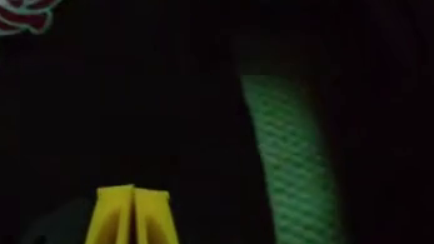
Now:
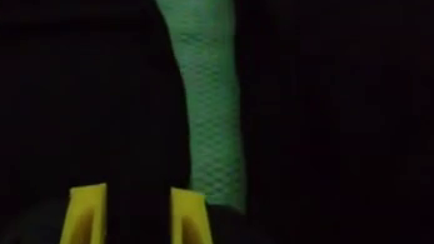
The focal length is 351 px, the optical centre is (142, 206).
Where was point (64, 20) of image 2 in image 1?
[82, 36]
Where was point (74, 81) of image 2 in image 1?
[105, 115]
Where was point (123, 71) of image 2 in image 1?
[167, 96]
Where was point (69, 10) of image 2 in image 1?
[87, 23]
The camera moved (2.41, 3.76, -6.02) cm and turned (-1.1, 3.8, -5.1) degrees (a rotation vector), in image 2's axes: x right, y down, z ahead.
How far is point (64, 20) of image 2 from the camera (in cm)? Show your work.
In image 1: (82, 36)
Lens distortion: too large to triangulate
Estimated depth ≈ 30.3 cm
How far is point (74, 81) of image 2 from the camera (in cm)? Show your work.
In image 1: (105, 115)
Lens distortion: too large to triangulate
Estimated depth ≈ 27.9 cm
